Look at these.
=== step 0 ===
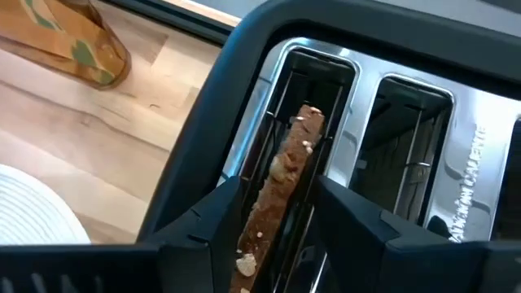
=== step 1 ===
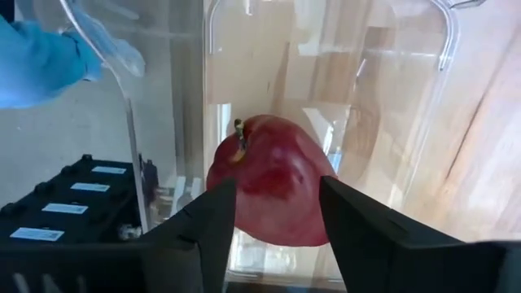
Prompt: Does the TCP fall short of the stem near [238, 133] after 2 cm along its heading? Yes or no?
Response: yes

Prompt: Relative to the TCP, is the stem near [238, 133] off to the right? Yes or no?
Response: no

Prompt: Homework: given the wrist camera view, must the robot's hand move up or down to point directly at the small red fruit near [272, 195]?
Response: down

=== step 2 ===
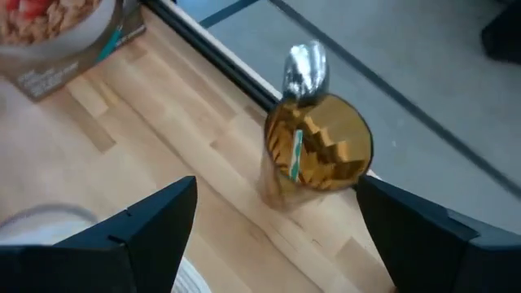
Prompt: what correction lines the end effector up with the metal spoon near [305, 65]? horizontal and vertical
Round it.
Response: 3 cm right and 4 cm up

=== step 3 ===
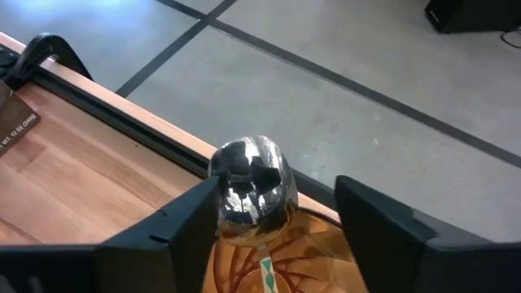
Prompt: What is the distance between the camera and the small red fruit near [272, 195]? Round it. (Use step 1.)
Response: 13 cm

